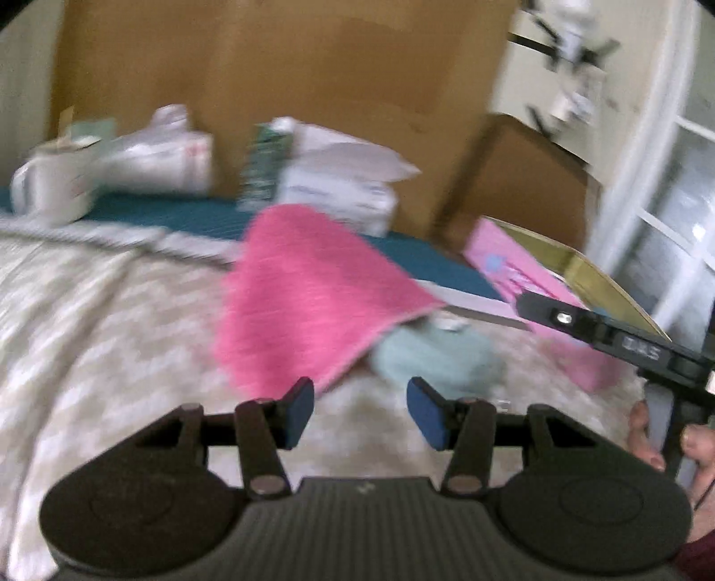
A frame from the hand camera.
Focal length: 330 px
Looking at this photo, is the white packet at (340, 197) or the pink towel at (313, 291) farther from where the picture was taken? white packet
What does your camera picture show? It shows my gripper facing a pink cloth and a rounded pale teal object on a pale patterned cover, with a white mug, a pink box and other items around them.
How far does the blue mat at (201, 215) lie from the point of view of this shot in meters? 0.334
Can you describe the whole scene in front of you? A pink cloth is partly draped over a rounded pale teal object on a surface covered with a pale patterned cloth. Behind them are a white mug, some white items and a dark blue strip in front of a brown panel, with an open pink box to the right. My gripper's black fingers with blue pads are in the foreground, and someone's hand is holding a black device at the right edge.
